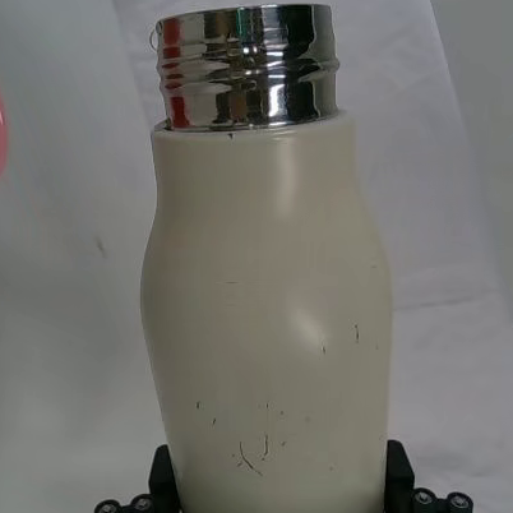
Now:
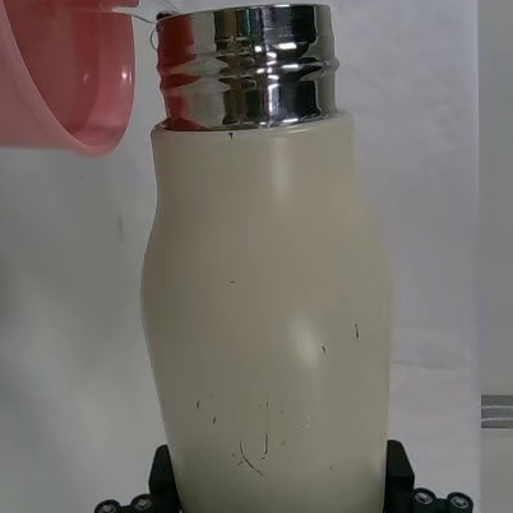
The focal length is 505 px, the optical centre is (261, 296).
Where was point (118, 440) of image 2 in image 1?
[149, 442]
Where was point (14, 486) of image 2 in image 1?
[43, 502]
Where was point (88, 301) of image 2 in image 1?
[83, 321]
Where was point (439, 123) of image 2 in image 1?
[402, 57]
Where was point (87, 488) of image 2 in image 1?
[124, 491]
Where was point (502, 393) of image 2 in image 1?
out of view
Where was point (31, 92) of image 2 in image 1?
out of view
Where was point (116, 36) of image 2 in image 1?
out of view
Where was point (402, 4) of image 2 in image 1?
out of view
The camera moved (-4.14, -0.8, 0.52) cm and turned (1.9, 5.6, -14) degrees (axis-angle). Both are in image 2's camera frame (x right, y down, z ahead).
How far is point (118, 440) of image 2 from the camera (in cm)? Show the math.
In image 1: (149, 442)
Lens distortion: small
Without the rotation = (149, 442) rotated by (-1.9, -5.6, 14) degrees = (59, 426)
Parallax in x = 59 - 118 = -59 px
Pixels from centre = 59 - 261 = -202 px
Depth = (focal length * move right - pixels from centre * move ahead) / parallax = (505 * (-4.14) - (-202) * 0.52) / (-59) = (-2090.7 - (-105.04)) / (-59) = -1985.66 / (-59) = 33.7 cm
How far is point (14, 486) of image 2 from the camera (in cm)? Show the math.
In image 1: (43, 502)
Lens distortion: small
Without the rotation = (43, 502) rotated by (-1.9, -5.6, 14) degrees = (-71, 464)
Parallax in x = -71 - 14 = -85 px
Pixels from centre = -71 - 261 = -332 px
Depth = (focal length * move right - pixels from centre * move ahead) / parallax = (505 * (-4.14) - (-332) * 0.52) / (-85) = (-2090.7 - (-172.64)) / (-85) = -1918.06 / (-85) = 22.6 cm
